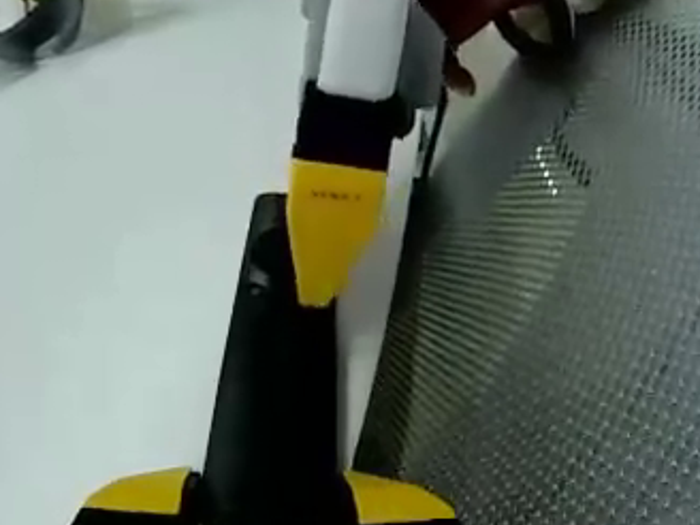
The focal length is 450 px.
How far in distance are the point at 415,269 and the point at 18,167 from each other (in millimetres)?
259

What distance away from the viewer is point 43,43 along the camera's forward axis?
16.77 inches

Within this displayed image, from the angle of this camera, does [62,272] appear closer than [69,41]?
Yes

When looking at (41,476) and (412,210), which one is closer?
(41,476)

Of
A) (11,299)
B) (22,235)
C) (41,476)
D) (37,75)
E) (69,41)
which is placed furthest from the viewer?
(69,41)

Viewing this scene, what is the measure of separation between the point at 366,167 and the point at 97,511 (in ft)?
0.363

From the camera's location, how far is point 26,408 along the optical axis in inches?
4.83

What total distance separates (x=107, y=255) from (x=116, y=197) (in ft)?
0.163

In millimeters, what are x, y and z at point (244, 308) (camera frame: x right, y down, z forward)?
(-36, 16, 153)

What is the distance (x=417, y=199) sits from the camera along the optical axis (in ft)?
0.806

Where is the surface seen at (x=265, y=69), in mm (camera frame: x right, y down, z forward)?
(-74, -179, 386)

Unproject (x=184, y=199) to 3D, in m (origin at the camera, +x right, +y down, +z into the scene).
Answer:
(-0.086, -0.033, 0.223)

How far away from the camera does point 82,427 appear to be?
0.404ft

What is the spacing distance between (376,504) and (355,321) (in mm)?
94

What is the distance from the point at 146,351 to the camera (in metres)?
0.151

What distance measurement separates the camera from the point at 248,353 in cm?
14.0

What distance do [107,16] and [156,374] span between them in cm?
56.3

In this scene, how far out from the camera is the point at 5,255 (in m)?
0.176

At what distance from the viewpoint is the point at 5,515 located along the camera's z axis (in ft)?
0.304

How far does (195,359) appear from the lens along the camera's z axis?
0.500 feet

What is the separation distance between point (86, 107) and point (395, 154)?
9.95 inches

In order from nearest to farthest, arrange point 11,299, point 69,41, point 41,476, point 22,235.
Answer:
point 41,476
point 11,299
point 22,235
point 69,41

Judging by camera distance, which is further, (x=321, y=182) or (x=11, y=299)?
(x=11, y=299)
